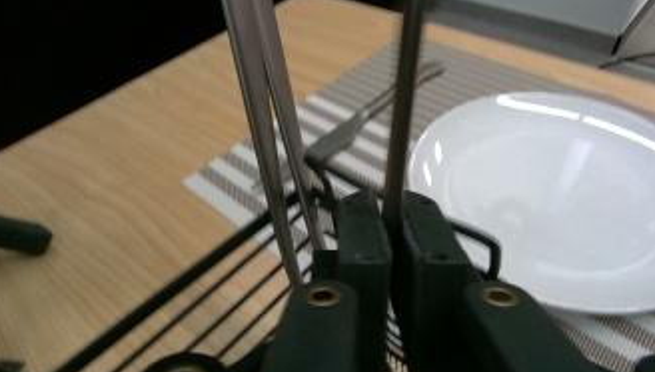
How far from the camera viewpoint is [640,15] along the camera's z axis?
161.7cm

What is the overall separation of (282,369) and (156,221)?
29.5cm

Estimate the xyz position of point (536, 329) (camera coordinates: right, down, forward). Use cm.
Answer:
(3.1, 2.1, 6.2)

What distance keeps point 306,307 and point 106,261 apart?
0.281 meters

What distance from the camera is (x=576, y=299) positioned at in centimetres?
22.6

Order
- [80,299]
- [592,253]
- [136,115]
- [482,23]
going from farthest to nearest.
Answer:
1. [482,23]
2. [136,115]
3. [80,299]
4. [592,253]

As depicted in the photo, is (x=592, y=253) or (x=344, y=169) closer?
(x=592, y=253)

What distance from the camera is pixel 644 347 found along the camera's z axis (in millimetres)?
218

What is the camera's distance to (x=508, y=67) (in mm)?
422

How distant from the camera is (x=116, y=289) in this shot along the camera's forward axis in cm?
28.8

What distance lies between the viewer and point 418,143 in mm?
326

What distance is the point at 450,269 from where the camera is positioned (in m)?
0.075

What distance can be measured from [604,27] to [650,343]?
1676mm

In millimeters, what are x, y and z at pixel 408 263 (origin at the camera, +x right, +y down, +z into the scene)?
(15, 15, 82)

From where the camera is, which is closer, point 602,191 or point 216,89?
point 602,191

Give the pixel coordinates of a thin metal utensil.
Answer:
(406, 83)

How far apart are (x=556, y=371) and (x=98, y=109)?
0.479 metres

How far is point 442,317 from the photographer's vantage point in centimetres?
7.6
